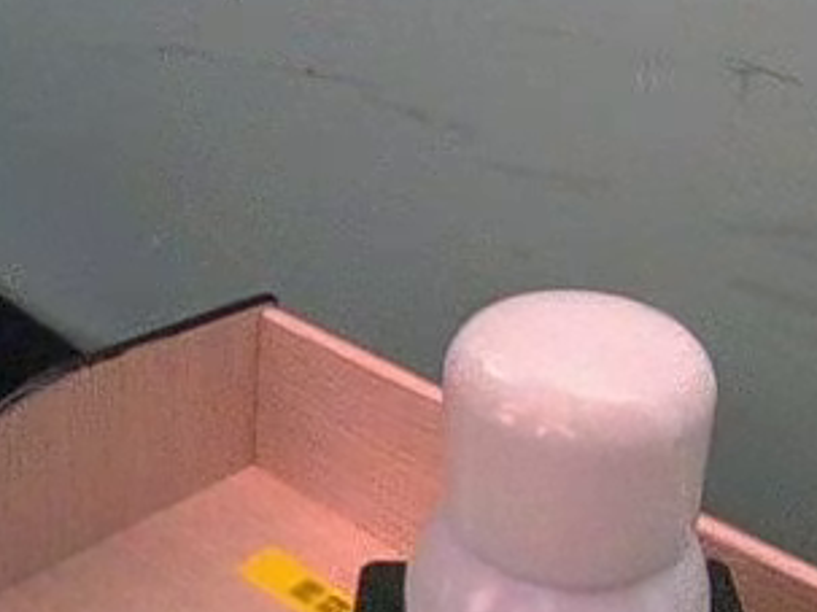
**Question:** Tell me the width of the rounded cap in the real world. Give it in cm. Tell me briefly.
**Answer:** I'd say 3.1 cm.

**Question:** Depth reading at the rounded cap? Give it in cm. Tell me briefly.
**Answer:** Depth: 11.9 cm.

